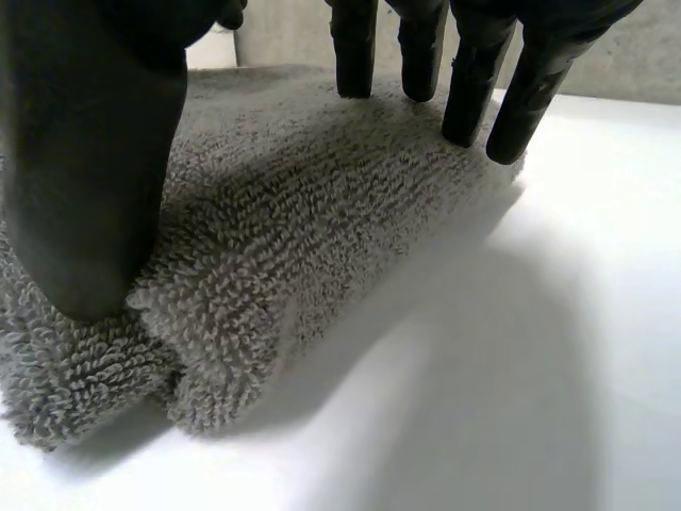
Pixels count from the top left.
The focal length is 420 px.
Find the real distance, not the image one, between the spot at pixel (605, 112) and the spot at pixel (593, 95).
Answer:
6.9 centimetres.
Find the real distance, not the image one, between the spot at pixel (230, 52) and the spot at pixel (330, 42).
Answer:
24.5 centimetres.
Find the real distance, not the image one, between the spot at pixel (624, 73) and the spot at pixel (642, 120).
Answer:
9.4 centimetres.
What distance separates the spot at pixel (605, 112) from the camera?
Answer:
48.9 centimetres.
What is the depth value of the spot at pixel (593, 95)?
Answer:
54.2 centimetres.
